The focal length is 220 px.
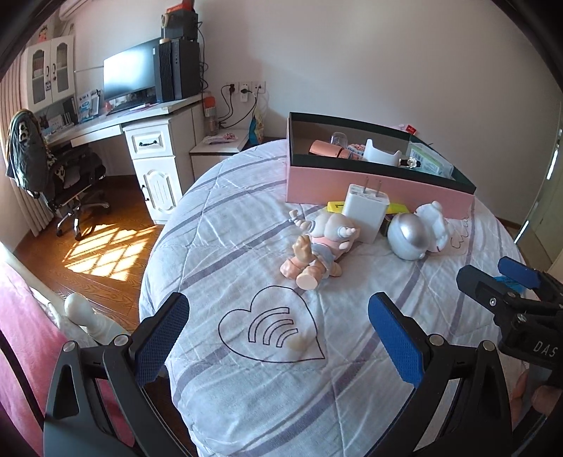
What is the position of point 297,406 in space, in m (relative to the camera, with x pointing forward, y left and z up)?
(0.094, -0.012, -0.100)

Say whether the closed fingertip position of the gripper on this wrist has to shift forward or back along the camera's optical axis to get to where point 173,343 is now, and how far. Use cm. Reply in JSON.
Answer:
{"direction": "back", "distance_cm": 4.8}

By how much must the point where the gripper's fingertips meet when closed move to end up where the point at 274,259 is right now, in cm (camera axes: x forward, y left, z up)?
(4.8, 0.2, 1.2)

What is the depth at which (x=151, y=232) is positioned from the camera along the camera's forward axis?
120.5 cm

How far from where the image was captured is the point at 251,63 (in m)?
1.046

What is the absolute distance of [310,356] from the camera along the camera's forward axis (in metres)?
0.118

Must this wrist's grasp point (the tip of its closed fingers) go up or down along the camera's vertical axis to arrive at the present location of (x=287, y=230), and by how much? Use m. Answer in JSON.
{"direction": "up", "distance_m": 0.036}

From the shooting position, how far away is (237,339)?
0.126m

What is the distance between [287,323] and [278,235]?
88 mm

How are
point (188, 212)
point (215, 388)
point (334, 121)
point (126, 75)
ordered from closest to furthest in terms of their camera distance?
point (215, 388), point (188, 212), point (334, 121), point (126, 75)

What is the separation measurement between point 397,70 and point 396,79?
68mm

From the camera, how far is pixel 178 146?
96.1 cm

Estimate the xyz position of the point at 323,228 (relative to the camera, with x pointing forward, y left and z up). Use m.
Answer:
(0.171, -0.037, 0.002)

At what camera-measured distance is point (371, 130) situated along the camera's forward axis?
0.390 metres

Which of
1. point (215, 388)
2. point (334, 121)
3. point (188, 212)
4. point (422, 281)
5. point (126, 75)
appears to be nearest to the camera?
point (215, 388)

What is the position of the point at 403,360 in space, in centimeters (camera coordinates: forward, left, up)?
(6.4, -5.0, -5.1)

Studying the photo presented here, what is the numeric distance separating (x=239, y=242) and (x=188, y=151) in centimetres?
109.5

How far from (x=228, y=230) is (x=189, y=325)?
0.098m

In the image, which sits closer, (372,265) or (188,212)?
(372,265)

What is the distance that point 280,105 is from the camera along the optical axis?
4.040 feet

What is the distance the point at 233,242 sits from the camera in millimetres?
191

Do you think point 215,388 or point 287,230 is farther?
point 287,230

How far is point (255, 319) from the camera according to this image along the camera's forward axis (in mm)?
137

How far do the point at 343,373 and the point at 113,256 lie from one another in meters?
1.394

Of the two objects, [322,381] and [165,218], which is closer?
[322,381]

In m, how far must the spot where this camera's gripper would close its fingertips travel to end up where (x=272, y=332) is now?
0.031

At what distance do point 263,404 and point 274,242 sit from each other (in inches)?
5.25
